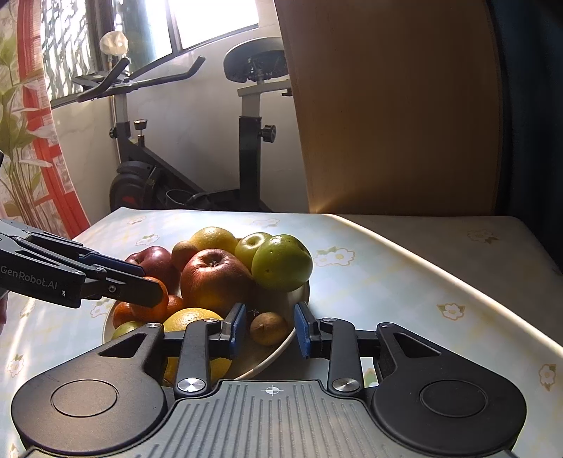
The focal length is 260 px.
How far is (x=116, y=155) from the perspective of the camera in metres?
1.222

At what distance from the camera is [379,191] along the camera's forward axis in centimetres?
36.0

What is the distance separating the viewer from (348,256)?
0.277 meters

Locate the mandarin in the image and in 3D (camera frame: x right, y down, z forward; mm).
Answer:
(151, 306), at (-90, 45, 182)

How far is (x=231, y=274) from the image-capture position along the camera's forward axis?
190 millimetres

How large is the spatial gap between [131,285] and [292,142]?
926 millimetres

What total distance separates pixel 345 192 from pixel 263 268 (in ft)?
0.808

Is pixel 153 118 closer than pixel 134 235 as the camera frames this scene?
No

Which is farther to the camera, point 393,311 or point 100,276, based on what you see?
point 393,311

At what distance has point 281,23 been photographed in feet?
0.890

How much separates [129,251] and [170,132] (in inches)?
37.73

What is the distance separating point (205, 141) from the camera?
3.573 ft

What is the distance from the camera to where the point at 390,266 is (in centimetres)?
24.8

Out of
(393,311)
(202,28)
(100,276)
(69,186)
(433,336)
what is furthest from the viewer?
(202,28)

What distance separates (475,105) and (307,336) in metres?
0.370

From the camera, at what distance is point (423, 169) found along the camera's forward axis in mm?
315

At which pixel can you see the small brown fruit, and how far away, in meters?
(269, 327), 0.170 meters

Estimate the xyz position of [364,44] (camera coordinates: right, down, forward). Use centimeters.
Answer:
(12.3, -26.4, 25.0)

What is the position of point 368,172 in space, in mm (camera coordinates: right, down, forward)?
(143, -108, 351)
